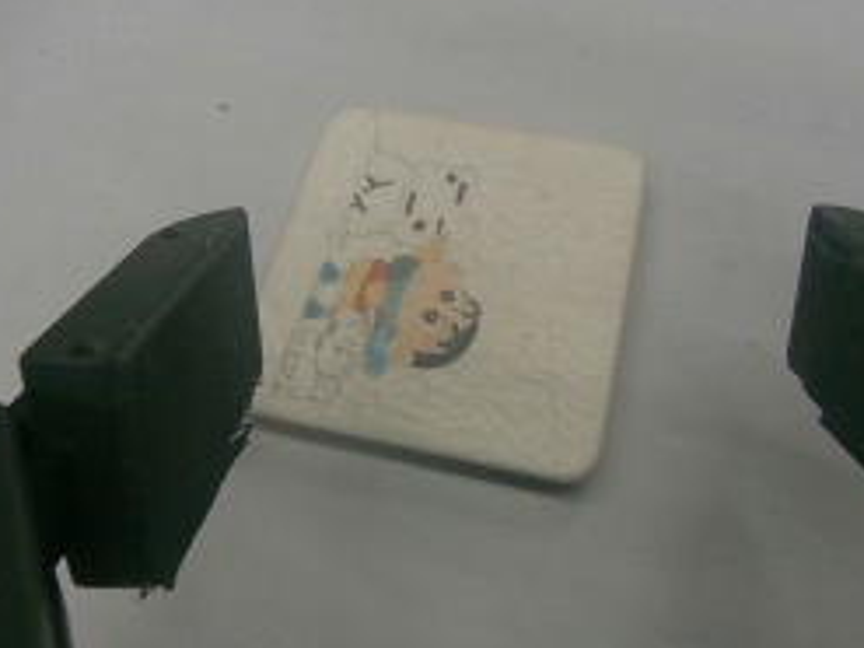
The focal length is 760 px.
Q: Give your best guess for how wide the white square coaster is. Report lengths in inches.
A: 2.2 inches
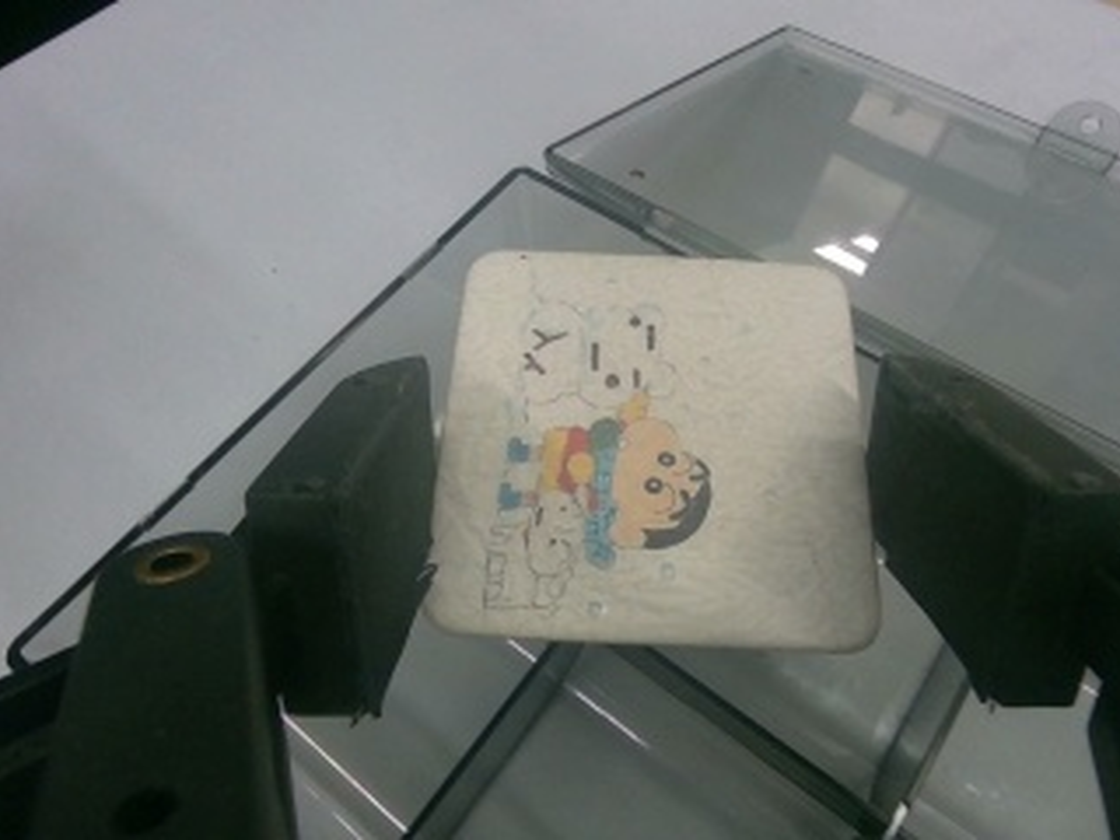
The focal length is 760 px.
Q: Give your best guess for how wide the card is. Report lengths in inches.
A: 2.0 inches
